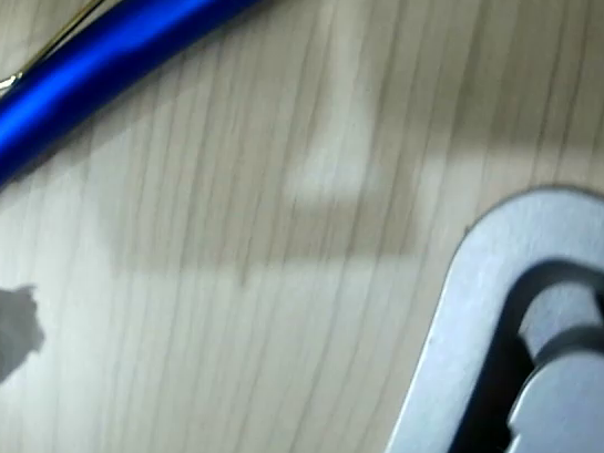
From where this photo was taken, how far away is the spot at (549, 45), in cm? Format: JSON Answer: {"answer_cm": 8.7}
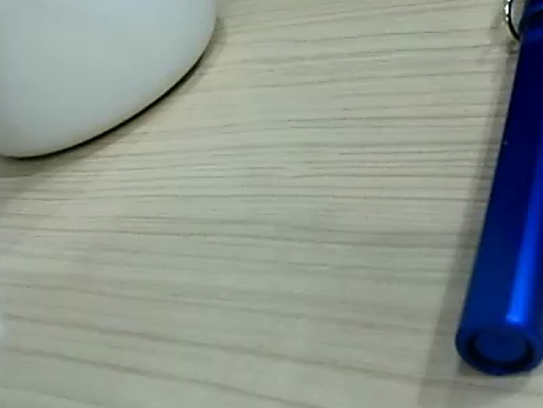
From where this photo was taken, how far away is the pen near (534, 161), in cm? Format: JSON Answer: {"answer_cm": 10.7}
